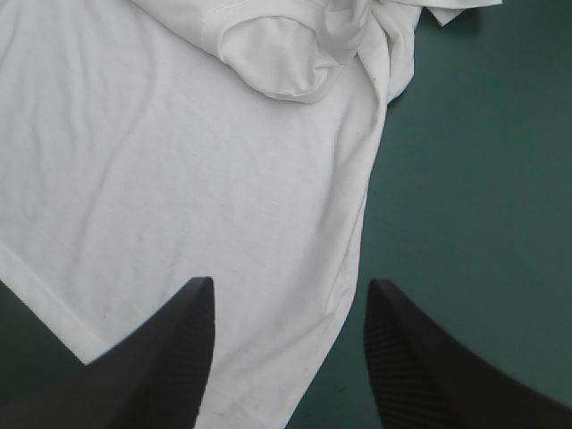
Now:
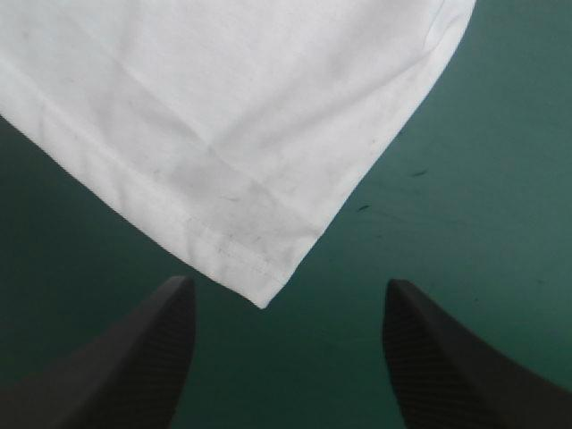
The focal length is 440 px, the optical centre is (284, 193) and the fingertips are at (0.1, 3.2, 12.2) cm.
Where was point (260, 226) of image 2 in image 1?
out of view
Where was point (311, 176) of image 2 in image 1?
[269, 395]
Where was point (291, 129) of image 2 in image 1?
[254, 364]
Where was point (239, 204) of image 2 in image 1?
[223, 417]
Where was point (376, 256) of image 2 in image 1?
out of view
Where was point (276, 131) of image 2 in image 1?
[245, 366]
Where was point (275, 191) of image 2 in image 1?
[246, 407]
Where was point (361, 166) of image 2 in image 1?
[301, 386]
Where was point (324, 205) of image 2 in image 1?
[278, 416]
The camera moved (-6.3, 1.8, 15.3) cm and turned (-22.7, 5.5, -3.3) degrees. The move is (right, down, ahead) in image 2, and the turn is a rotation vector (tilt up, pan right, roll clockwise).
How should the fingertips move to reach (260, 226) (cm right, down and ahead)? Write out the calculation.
Match in image 1: out of view, so can't triangulate
Depth by eye ≈ 21.2 cm
Right of the camera = (x - centre x) * depth / focal length = (260 - 284) * 21.2 / 440 = -1.2 cm
Down from the camera = (y - centre y) * depth / focal length = (226 - 193) * 21.2 / 440 = 1.6 cm
Offset = (right, down, depth) - fingertips = (-1.2, 1.6, 21.2) - (0.1, 3.2, 12.2) = (-1.3, -1.6, 9.0) cm
Between the fingers? no
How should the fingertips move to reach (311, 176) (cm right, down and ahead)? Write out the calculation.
Match in image 1: (269, 395)
Lens distortion: small
With the camera's turn undone = (269, 395) rotated by (22.7, -5.5, 3.3) degrees = (223, 207)
Disparity in x = 223 - 311 = -88 px
Pixels from centre = 223 - 284 = -61 px
Depth = (focal length * move right - pixels from centre * move ahead) / disparity = (440 * (-6.3) - (-61) * 15.3) / (-88) = (-2772 - (-933.3)) / (-88) = -1838.7 / (-88) = 20.9 cm
Right of the camera = (x - centre x) * depth / focal length = (311 - 284) * 20.9 / 440 = 1.3 cm
Down from the camera = (y - centre y) * depth / focal length = (176 - 193) * 20.9 / 440 = -0.8 cm
Offset = (right, down, depth) - fingertips = (1.3, -0.8, 20.9) - (0.1, 3.2, 12.2) = (1.2, -4.0, 8.7) cm
Between the fingers? no
